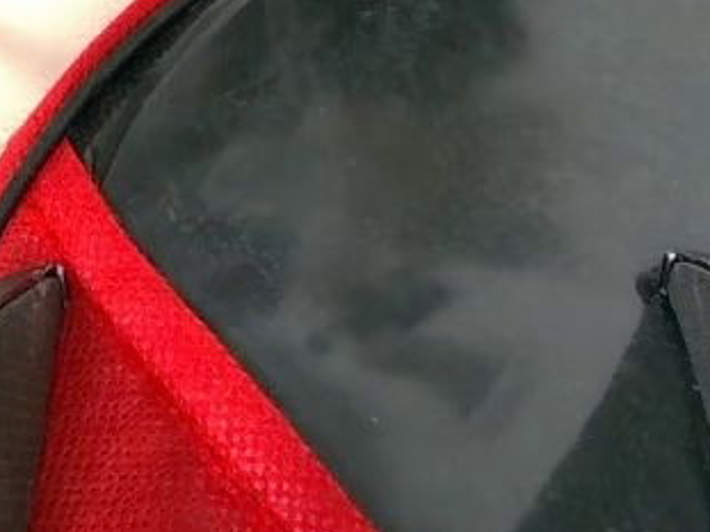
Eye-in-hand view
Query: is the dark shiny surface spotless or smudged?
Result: smudged and a bit dusty
Query: camera to the spot at pixel (x=172, y=110) distance pls
I need it in inches. Leave out the unit.
Result: 4.4
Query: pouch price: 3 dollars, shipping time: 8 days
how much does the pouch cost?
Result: 3 dollars
Query: Say whether the spot at pixel (x=320, y=231) is located less than 7.5 in from the camera that shot this. Answer yes or no.
Result: Yes
Query: Camera distance of the spot at (x=512, y=126) (inches)? Leave out the unit.
Result: 4.6
Query: Work out how far the spot at pixel (x=234, y=147) is from the camera's viewpoint. I need it in inches. Leave out the unit.
Result: 4.4
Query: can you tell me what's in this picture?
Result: a close-up of a smooth dark grey panel next to bright red woven fabric with black edging, with a gripper finger at each side.
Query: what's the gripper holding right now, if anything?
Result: it doesn't look like it's clearly gripping anything, its fingers are apart over a dark panel and some red woven material.
